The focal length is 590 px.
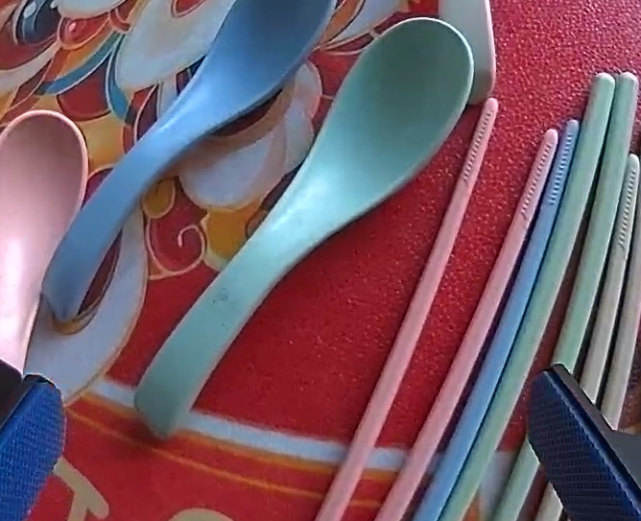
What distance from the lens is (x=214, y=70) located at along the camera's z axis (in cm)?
18.5

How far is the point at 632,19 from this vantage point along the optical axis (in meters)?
0.168

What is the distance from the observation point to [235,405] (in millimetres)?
171

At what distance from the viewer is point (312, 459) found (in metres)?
0.162

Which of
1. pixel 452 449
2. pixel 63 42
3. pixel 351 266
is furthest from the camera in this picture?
pixel 63 42

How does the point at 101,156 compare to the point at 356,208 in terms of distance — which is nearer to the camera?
the point at 356,208

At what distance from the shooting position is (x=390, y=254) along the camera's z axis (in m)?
0.170

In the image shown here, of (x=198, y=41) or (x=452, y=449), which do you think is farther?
(x=198, y=41)

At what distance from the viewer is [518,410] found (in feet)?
0.491

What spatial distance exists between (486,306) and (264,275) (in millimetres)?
60

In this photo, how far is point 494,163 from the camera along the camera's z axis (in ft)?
0.555

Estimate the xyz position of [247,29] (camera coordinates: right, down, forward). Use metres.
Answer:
(-0.024, -0.076, 0.184)

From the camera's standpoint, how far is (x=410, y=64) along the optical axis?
0.163 metres

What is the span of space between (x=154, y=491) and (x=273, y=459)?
0.041m

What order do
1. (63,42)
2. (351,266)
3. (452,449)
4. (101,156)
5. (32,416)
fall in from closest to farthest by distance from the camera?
(32,416) < (452,449) < (351,266) < (101,156) < (63,42)

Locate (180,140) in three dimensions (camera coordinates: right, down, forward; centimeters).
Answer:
(-4.3, -3.7, 17.7)

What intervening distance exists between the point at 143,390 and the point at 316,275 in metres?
0.061

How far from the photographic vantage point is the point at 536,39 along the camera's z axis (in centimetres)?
17.5

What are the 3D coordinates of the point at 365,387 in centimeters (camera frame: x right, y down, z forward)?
(1.3, 3.5, 16.3)

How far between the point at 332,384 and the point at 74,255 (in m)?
0.090

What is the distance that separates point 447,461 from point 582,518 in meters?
0.059

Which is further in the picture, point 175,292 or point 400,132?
point 175,292

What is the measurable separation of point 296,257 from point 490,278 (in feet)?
0.174
